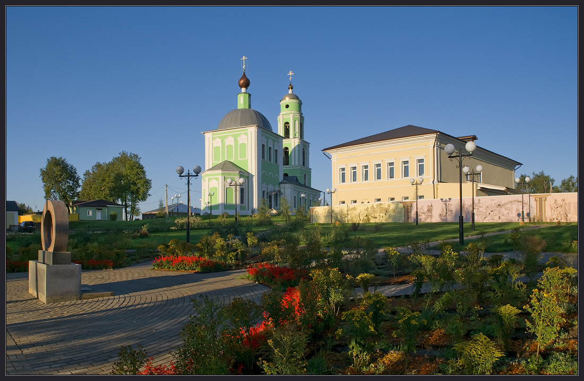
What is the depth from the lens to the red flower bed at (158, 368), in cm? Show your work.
Edges: (139, 372), (178, 372)
Physical size across the line of sight ~ 34.0 cm
Size in pixels = 178 - 139 = 39 px
Focal length ~ 420 px
Distance = focal length * physical size / size in pixels = 420 * 34.0 / 39 = 366.2 cm
